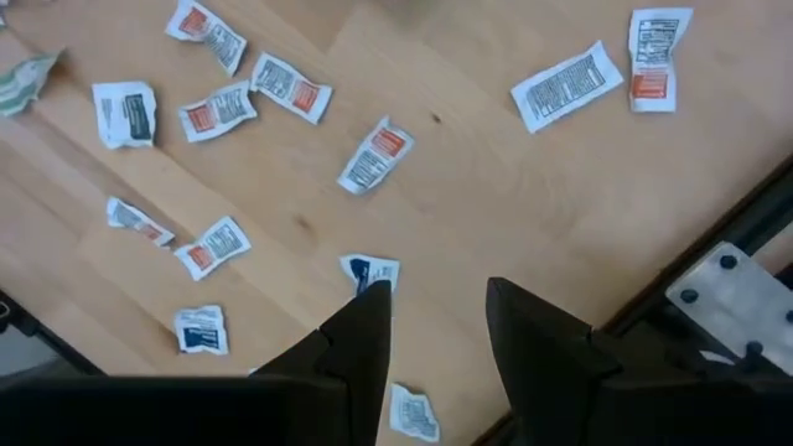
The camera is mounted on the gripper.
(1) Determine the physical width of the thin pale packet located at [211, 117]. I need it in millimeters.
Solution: I'd estimate 29mm.
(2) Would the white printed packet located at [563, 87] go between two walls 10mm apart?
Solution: no
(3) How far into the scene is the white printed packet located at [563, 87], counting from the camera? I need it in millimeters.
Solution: Looks like 260mm.
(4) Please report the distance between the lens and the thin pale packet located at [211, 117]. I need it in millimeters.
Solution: Roughly 309mm from the viewpoint.
